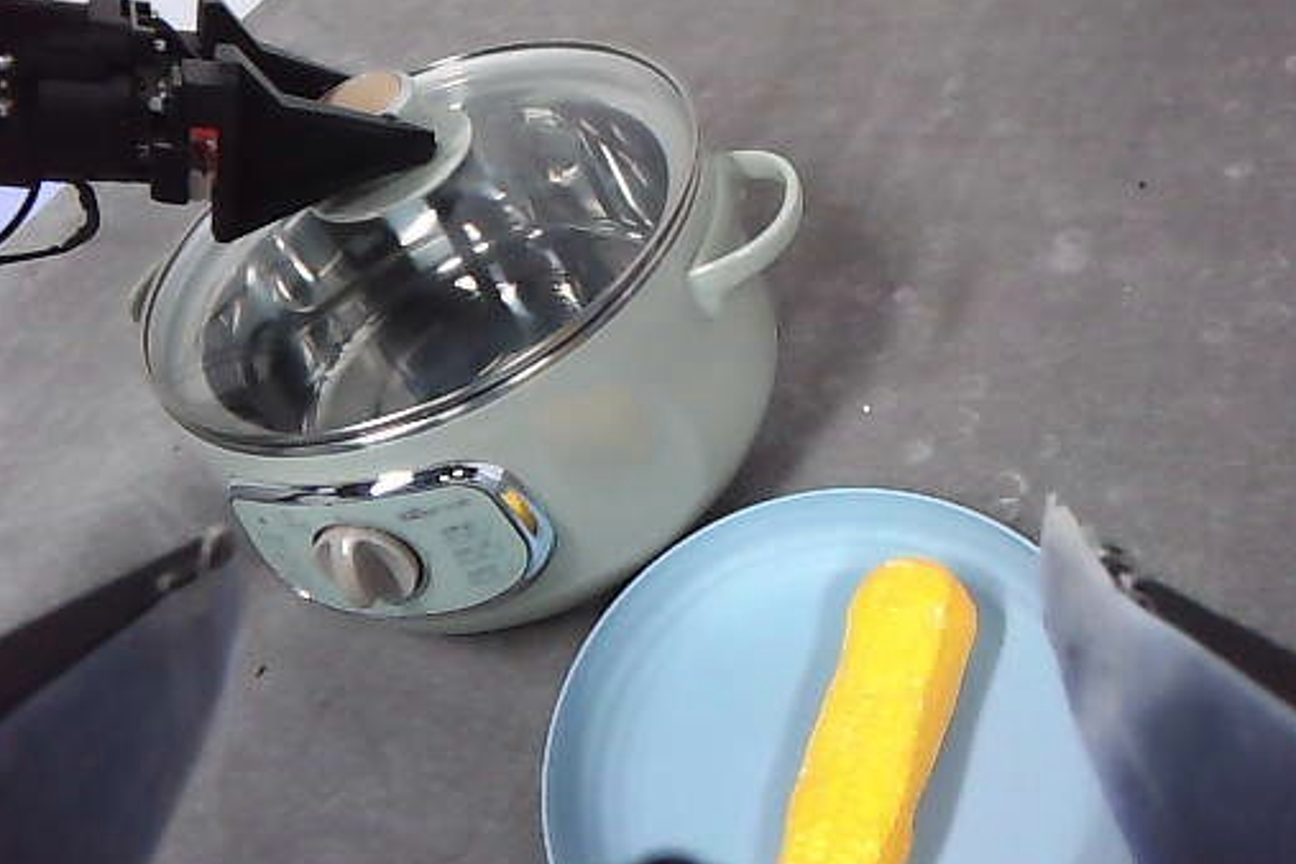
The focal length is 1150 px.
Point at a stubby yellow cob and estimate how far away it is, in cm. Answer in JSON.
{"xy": [913, 617], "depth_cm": 38.0}
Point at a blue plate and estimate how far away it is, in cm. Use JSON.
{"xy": [696, 681], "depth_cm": 42.9}
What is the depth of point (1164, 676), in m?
0.107
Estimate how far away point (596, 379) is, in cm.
39.5
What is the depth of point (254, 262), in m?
0.506
